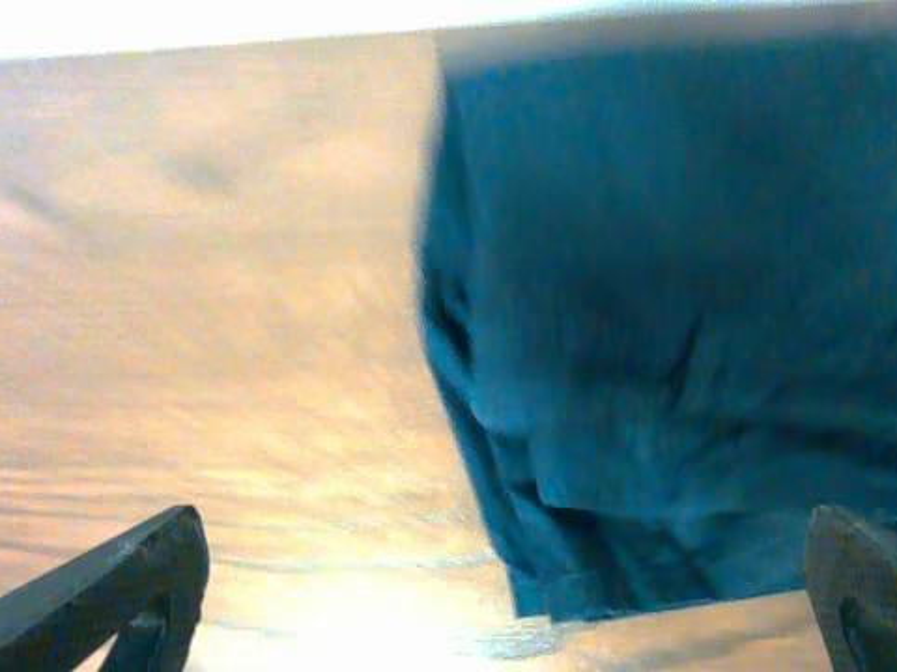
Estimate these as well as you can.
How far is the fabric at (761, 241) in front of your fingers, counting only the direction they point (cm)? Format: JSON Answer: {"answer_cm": 16.4}
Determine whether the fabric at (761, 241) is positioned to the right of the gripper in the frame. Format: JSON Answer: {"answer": true}
